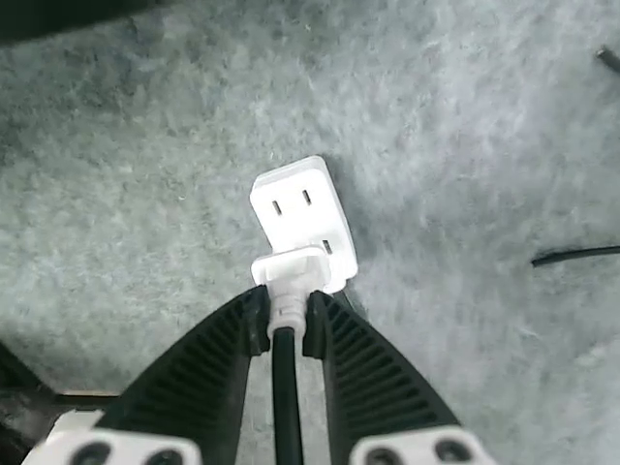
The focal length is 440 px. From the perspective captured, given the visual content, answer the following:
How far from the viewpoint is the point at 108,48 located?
15.6cm

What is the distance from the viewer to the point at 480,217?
0.184 m

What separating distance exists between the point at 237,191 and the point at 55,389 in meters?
0.154

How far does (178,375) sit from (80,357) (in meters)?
0.162

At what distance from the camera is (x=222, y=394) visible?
91 millimetres

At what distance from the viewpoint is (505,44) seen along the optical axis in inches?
6.07

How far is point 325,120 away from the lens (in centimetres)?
16.7

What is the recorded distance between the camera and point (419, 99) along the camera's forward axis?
16.3 cm

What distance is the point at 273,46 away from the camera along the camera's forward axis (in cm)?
15.5

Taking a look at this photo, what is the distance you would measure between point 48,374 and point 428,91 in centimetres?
22.8

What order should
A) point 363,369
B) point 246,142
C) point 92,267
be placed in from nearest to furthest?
point 363,369
point 246,142
point 92,267

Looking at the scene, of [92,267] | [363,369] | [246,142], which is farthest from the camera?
[92,267]

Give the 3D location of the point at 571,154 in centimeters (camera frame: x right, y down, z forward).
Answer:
(9.9, -3.1, 17.1)

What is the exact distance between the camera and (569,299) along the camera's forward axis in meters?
0.201

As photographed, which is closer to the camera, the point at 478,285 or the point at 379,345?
the point at 379,345

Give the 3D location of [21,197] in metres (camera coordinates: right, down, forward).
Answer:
(-0.124, -0.015, 0.183)

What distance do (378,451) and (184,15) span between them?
14.7 cm

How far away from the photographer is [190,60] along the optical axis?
0.158m

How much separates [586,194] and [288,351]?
0.142 metres

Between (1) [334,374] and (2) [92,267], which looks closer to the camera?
(1) [334,374]

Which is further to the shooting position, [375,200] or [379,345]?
[375,200]

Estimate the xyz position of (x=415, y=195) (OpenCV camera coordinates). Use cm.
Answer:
(4.0, -1.6, 18.0)

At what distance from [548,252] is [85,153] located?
19.7 cm
